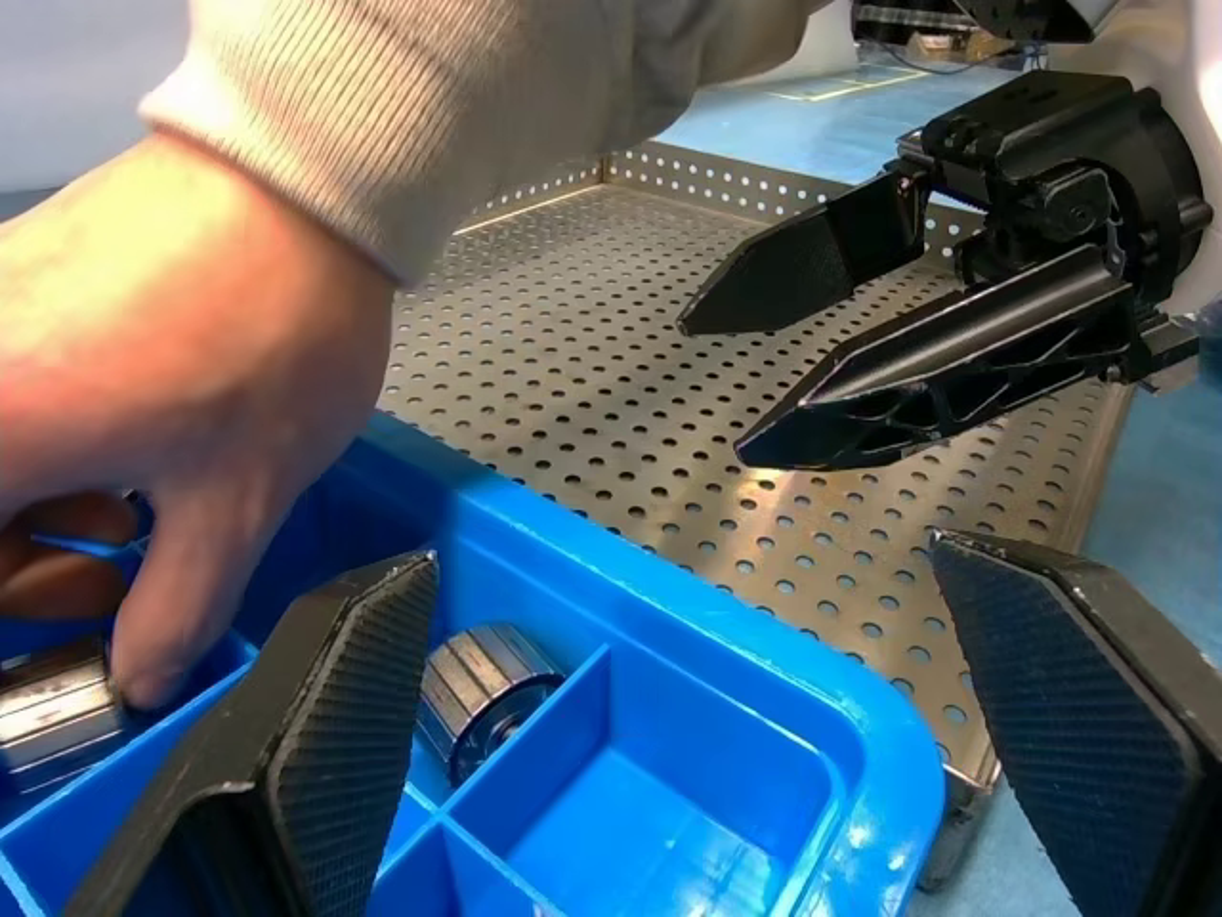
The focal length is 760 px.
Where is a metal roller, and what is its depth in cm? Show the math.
Position in the image: (489, 677)
Endpoints: (426, 740), (526, 640)
Apparent size = sqrt((526 - 426)^2 + (740 - 640)^2) = 141 px
Actual size: about 3.1 cm
Depth = focal length * actual size / apparent size = 760 * 3.1 / 141 = 16.7 cm
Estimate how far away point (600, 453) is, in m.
0.316
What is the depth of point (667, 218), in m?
0.573
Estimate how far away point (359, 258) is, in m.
0.148
